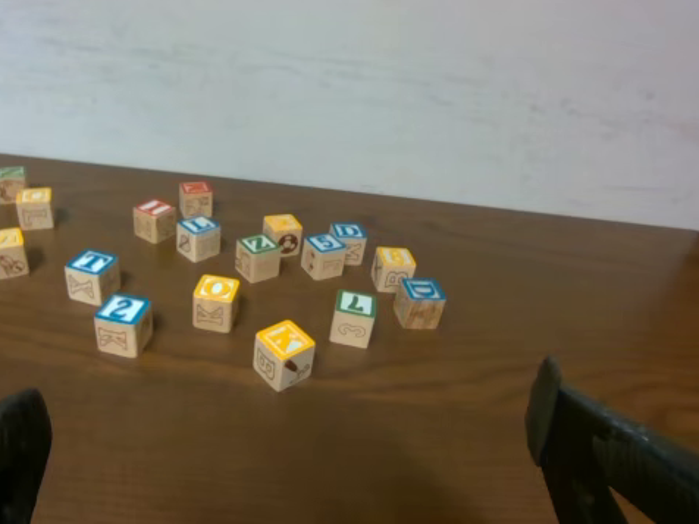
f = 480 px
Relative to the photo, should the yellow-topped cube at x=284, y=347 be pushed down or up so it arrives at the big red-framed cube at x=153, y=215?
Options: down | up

up

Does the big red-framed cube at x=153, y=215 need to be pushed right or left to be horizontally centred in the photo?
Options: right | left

right

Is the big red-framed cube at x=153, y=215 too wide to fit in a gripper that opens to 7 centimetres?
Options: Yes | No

No

